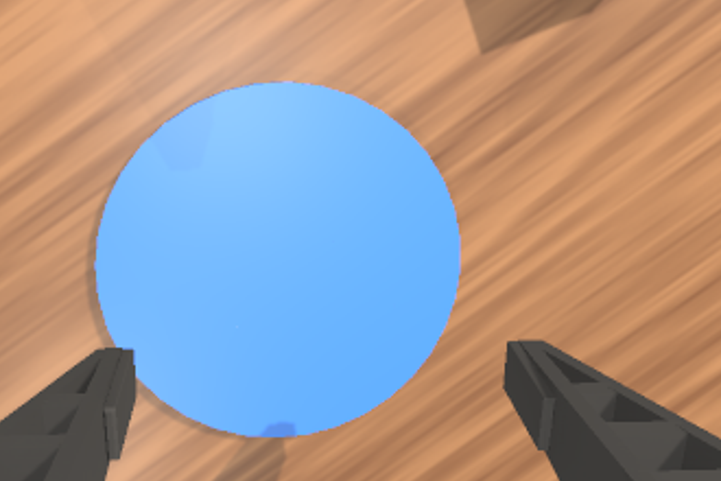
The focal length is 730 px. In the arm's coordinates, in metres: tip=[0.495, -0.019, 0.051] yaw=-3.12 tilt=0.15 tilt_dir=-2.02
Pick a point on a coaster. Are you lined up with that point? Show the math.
Coaster: at (278, 259)
Where the gripper would land: (289, 280)
Gap right in the picture ≈ -0.003 m
Gap up in the picture ≈ 0.006 m
Picture right, in the arm's axes = (cos(yaw), sin(yaw)) = (cos(-3.12), sin(-3.12)) = (-1.000, -0.022)
Picture up, in the arm's axes = (-sin(yaw), cos(yaw)) = (0.022, -1.000)
Move = gap right × picture right + gap up × picture up = -0.003 × (-1.000, -0.022) + 0.006 × (0.022, -1.000) = (0.003, -0.006) m
Target = tip + move = (0.495, -0.019) + (0.003, -0.006) = (0.498, -0.025) m
Length of the move = √(0.003² + (-0.006)²) = 0.007 m
Lined up (within 0.02 m)? 0.007 < 0.02, so yes
